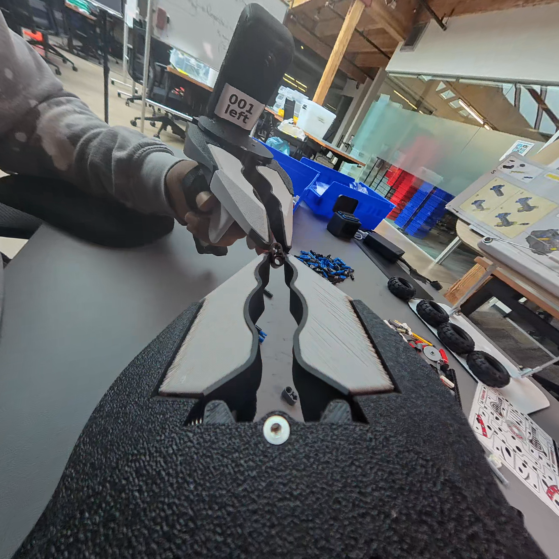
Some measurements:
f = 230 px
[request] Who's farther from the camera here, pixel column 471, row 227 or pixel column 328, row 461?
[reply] pixel column 471, row 227
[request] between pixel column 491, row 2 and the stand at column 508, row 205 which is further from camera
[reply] pixel column 491, row 2
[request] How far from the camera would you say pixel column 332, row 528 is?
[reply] about 39 mm
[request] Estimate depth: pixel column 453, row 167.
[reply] about 3829 mm
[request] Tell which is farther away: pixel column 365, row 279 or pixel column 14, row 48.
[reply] pixel column 365, row 279
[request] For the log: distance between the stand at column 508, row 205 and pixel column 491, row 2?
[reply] about 5774 mm
